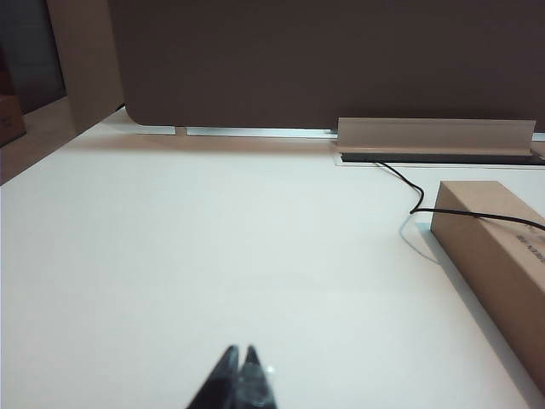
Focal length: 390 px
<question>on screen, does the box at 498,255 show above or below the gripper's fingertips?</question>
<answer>above</answer>
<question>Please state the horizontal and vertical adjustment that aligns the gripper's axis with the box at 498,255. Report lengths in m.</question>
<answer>right: 0.193 m, then down: 0.117 m</answer>
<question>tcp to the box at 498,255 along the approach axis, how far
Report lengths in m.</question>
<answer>approximately 0.205 m</answer>
